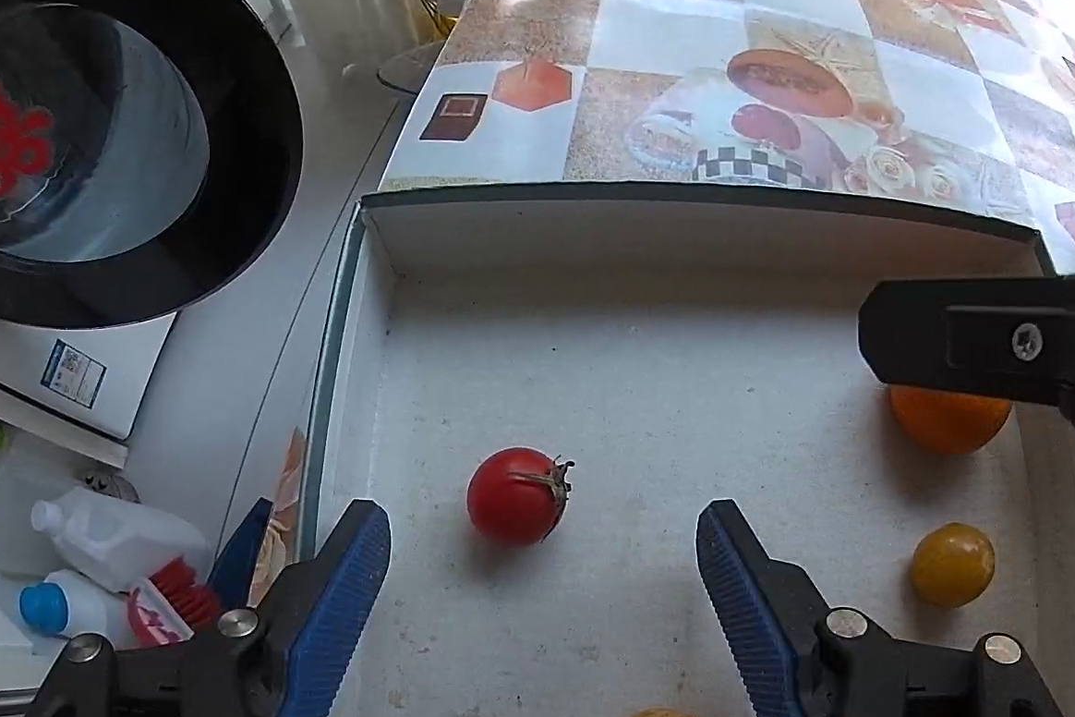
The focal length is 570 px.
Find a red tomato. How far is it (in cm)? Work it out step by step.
Pixel: (518, 490)
Endpoints: (501, 540), (533, 449)
Apparent size = √((533 - 501)² + (540 - 449)²) = 96 px
Physical size ≈ 2.2 cm
Depth = focal length · physical size / apparent size = 570 · 2.2 / 96 = 13.1 cm
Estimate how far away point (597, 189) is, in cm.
13.8
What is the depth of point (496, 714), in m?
0.119
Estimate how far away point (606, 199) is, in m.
0.139
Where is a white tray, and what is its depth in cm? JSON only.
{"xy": [672, 344], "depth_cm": 15.3}
